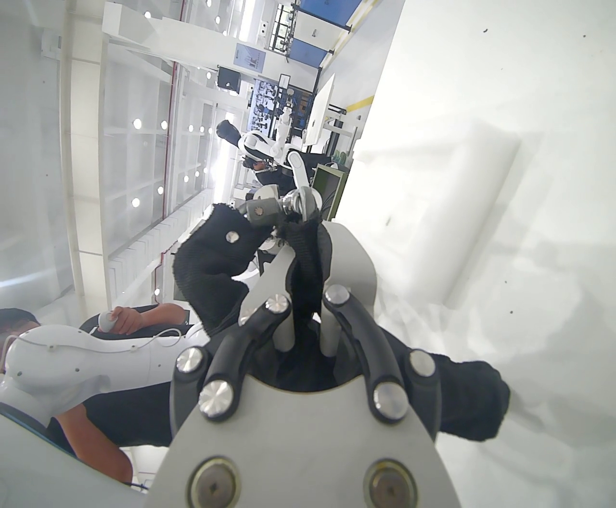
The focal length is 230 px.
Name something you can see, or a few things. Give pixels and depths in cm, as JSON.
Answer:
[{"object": "strap", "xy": [308, 284], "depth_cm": 12.3}]

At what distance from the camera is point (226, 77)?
4.633 meters

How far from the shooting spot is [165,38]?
142.87 inches

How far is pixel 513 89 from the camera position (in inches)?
7.30

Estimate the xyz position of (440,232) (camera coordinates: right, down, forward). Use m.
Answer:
(0.113, -0.011, 0.192)

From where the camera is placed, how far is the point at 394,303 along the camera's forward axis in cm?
29.2

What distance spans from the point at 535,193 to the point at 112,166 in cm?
565.9

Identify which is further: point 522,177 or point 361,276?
point 522,177

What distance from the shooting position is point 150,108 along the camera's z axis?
4.722 metres

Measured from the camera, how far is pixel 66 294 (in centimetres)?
405.1

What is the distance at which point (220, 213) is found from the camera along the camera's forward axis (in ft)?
0.385

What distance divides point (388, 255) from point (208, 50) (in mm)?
5310

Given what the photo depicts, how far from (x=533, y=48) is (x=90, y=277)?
5.847 m

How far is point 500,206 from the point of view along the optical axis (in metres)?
0.184

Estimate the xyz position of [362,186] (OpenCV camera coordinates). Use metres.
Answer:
(0.099, -0.106, 0.416)

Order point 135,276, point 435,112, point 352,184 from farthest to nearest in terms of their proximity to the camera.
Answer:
point 135,276 → point 352,184 → point 435,112

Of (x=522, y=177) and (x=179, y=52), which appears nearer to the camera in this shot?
(x=522, y=177)

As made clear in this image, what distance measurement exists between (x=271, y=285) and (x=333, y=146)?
3.662m
